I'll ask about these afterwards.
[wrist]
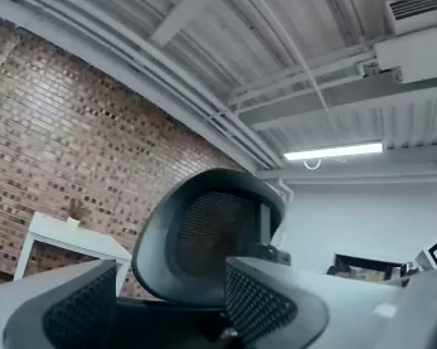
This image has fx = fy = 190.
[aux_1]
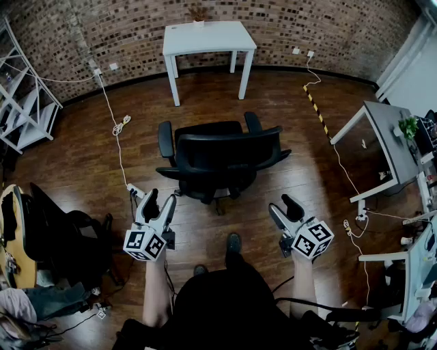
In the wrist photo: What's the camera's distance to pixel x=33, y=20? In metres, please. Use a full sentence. The distance from the camera to pixel x=33, y=20 is 1.10m.
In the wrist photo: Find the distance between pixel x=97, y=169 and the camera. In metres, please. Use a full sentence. From where the picture was taken, pixel x=97, y=169 is about 1.72m away.
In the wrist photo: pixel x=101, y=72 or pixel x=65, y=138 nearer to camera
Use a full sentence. Weighing pixel x=101, y=72 against pixel x=65, y=138 for camera distance, the nearer is pixel x=65, y=138.
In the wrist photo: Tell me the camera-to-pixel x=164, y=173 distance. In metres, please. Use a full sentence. Pixel x=164, y=173 is at a depth of 2.32m.
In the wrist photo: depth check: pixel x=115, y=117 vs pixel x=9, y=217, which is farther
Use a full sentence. Looking at pixel x=115, y=117 and pixel x=9, y=217, the one further back is pixel x=115, y=117.
